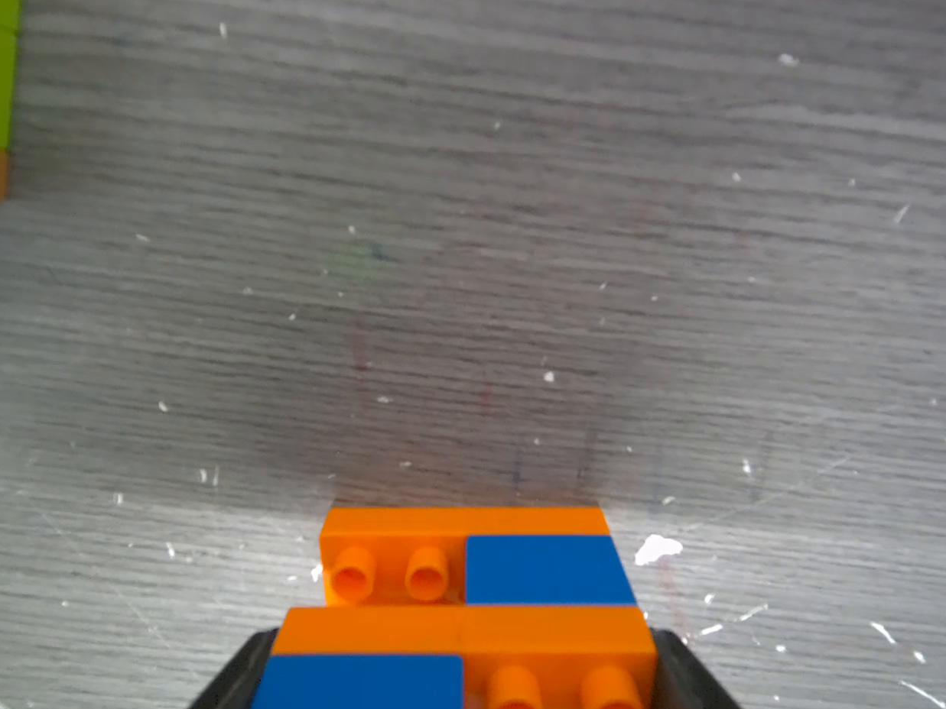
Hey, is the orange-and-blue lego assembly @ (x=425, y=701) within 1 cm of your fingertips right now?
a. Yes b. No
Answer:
b
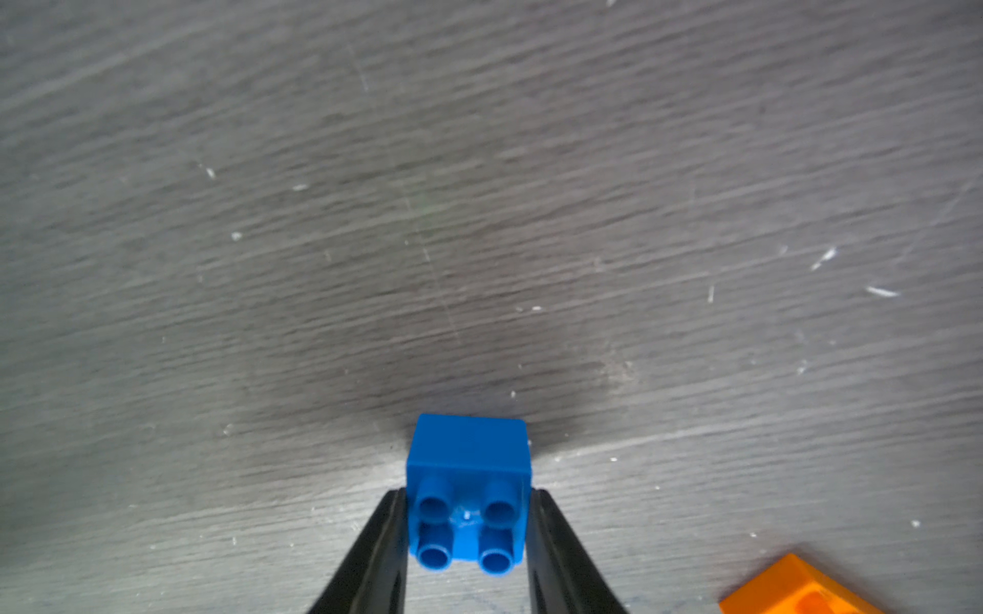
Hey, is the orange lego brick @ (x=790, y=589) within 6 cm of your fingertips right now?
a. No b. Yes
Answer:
a
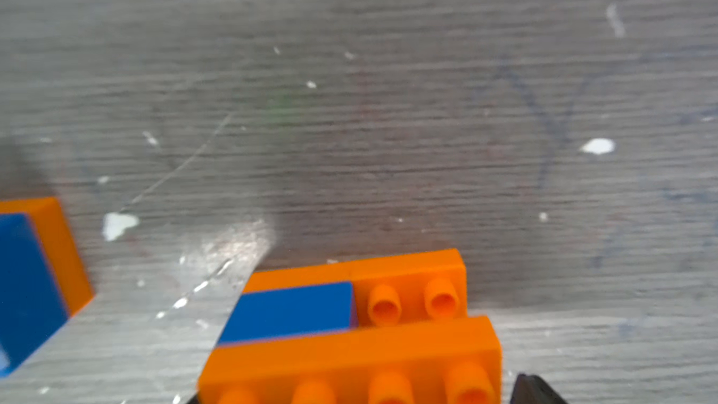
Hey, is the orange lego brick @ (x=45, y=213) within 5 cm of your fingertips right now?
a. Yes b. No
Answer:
b
